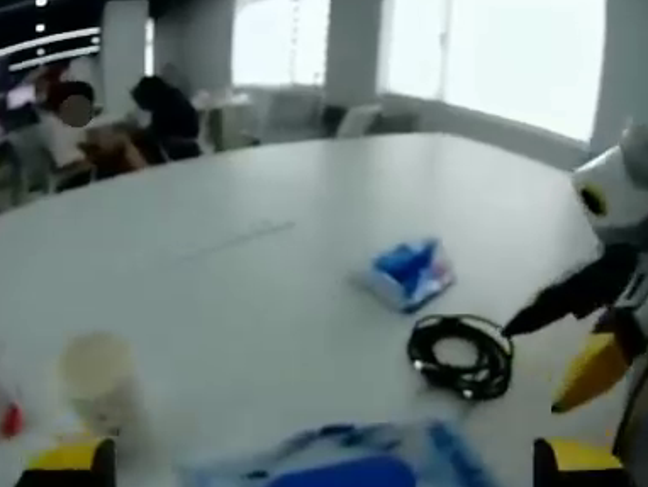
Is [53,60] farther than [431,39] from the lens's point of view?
Yes

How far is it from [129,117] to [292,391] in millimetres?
3121

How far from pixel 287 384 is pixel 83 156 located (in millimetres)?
2277

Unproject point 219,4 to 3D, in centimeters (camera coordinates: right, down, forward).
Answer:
(-141.9, -341.4, 410.3)

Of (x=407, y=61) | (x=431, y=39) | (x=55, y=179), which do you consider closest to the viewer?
(x=55, y=179)

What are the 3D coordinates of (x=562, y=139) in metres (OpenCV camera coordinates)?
(1.541, -0.732, 1.922)

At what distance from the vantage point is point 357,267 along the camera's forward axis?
0.497 meters

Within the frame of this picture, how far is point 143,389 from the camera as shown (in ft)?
0.905

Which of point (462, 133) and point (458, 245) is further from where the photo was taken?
point (462, 133)

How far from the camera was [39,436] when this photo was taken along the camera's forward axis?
0.204m

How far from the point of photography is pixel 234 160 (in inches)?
41.61

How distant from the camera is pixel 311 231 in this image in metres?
0.599

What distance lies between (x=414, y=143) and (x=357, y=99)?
5.705 ft

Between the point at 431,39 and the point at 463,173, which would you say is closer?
the point at 463,173

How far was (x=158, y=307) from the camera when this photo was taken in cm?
38.7

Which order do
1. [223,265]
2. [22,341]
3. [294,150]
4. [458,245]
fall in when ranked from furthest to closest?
[294,150] → [458,245] → [223,265] → [22,341]

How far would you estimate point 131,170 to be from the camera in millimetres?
2082

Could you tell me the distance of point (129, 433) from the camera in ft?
0.680

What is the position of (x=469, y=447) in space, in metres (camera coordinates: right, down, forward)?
(0.107, 0.144, 0.215)

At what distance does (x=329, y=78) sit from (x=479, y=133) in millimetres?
1548

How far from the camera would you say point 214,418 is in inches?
10.13

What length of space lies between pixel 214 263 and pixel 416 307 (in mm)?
276

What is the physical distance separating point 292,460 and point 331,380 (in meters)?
0.093
